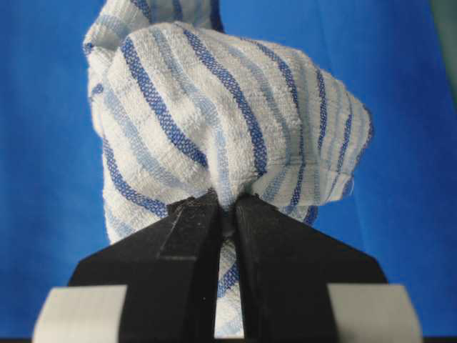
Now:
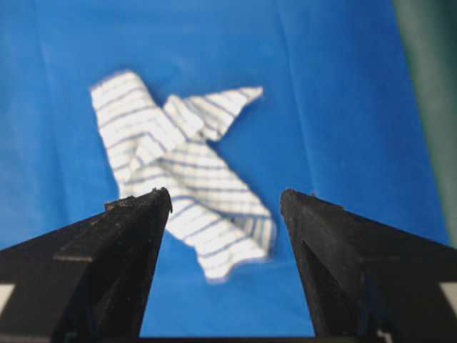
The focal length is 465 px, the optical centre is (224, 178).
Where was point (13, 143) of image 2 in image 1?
[79, 165]
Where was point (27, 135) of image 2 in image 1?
[91, 158]
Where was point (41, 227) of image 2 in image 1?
[101, 241]
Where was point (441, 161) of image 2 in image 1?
out of view
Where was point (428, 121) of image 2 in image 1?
out of view
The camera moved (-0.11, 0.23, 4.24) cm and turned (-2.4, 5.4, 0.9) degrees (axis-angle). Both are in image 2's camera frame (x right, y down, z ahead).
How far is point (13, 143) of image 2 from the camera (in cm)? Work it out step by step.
Match in image 1: (79, 165)
Lens distortion: small
Without the rotation = (79, 165) rotated by (2.4, -5.4, -0.9) degrees = (29, 147)
Parallax in x = 29 - 13 = 16 px
Pixels from centre = 29 - 224 = -195 px
Depth = (focal length * move right - pixels from centre * move ahead) / parallax = (465 * (-0.11) - (-195) * 4.24) / 16 = (-51.15 - (-826.8)) / 16 = 775.65 / 16 = 48.5 cm
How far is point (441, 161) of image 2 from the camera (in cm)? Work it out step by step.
Match in image 1: out of view, so can't triangulate
Depth: about 54.6 cm
